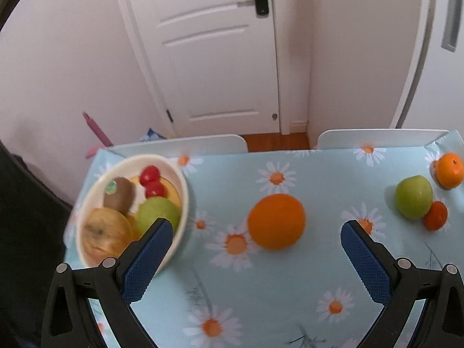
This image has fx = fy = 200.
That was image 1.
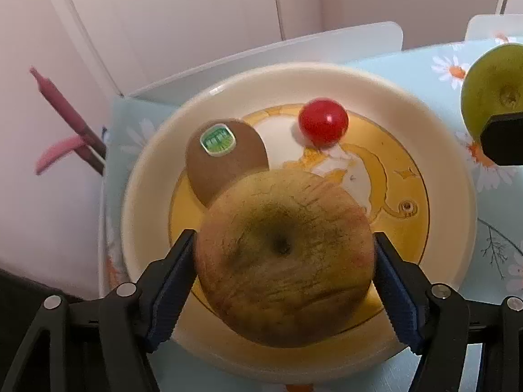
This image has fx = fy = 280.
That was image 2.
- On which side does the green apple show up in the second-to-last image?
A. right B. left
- A.
